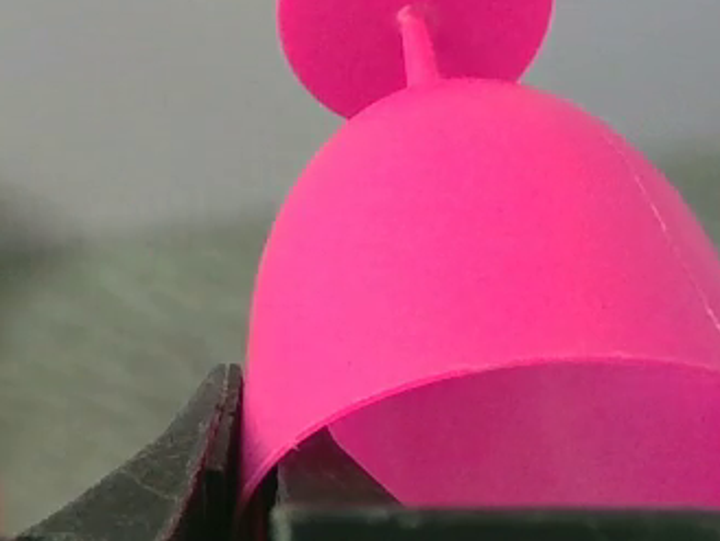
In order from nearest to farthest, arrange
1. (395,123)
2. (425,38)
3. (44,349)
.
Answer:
1. (395,123)
2. (425,38)
3. (44,349)

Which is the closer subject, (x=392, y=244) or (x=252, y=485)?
(x=252, y=485)

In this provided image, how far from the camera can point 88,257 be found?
92.9cm

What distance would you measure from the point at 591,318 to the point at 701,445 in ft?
0.19

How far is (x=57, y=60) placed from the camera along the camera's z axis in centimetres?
71.9

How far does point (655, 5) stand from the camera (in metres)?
0.69

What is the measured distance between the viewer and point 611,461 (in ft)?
0.51

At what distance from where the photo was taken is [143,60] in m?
0.72

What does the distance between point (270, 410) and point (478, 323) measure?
3.0 cm

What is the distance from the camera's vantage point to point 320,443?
0.347 ft

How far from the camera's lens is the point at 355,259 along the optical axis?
0.388 ft

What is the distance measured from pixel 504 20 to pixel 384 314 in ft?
0.52

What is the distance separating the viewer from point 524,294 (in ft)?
0.34

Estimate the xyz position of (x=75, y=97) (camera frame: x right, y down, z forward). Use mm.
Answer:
(-255, -155, 755)

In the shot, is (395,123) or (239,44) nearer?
(395,123)

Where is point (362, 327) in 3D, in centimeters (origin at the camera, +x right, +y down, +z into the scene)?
(0.0, 0.7, 10.7)

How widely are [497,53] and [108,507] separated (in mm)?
192

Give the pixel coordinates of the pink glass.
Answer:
(517, 323)
